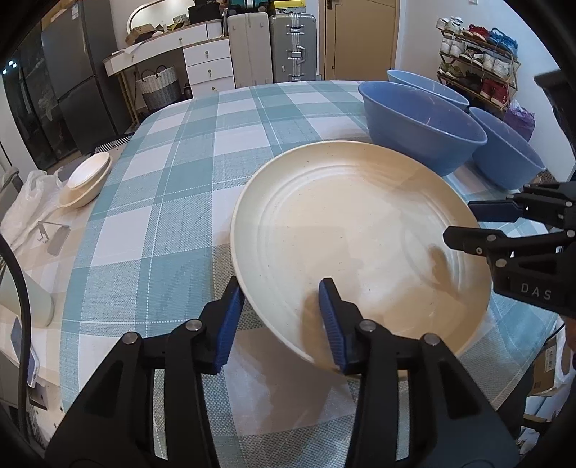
The teal checked tablecloth at (173, 202) is how far from the camera in m?
Answer:
About 0.269 meters
Depth of the wide cream plate at (353, 234) from the viewer in m?
Answer:
About 0.191 meters
How much distance separates the camera from the spot at (390, 65) in m?
Answer:
About 2.277 meters
Estimate the distance between the camera and the spot at (240, 124). Report lengths in m.
Answer:
About 0.406 meters
From the camera, how far is the spot at (294, 93) in m?
Answer:
About 0.528 meters
Depth reading at the spot at (266, 225) in m?
Answer:
About 0.175 meters
